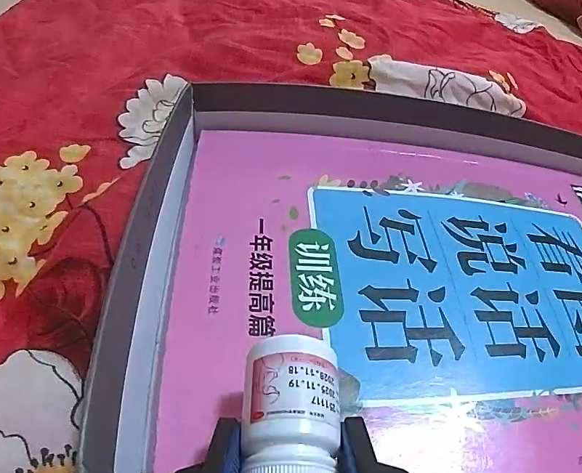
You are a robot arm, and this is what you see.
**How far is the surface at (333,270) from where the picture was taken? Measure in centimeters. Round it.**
18 cm

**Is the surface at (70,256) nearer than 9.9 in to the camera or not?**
yes

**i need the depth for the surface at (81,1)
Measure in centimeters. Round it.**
44 cm

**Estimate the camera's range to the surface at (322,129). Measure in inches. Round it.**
10 in

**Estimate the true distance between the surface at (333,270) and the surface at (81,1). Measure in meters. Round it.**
0.48 m

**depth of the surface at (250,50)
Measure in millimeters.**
323 mm

